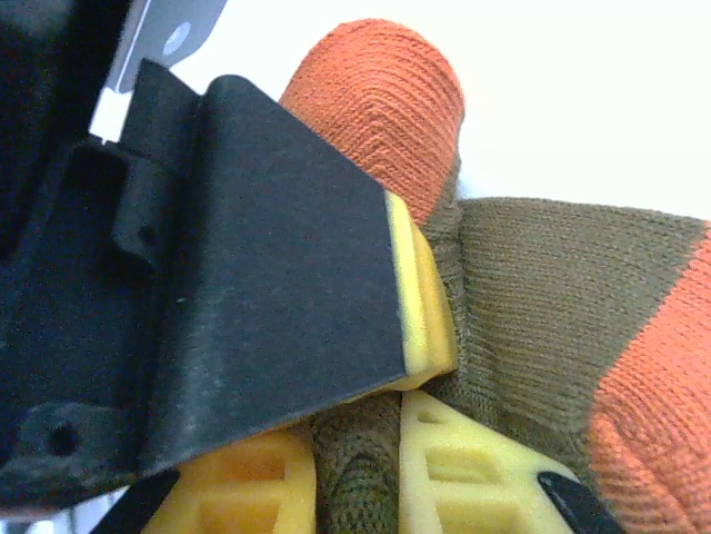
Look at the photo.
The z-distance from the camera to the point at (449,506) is 2 inches.
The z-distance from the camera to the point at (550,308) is 3 inches.
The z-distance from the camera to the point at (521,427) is 3 inches.
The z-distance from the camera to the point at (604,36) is 4 inches.
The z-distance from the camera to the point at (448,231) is 4 inches.
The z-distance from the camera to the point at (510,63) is 5 inches.
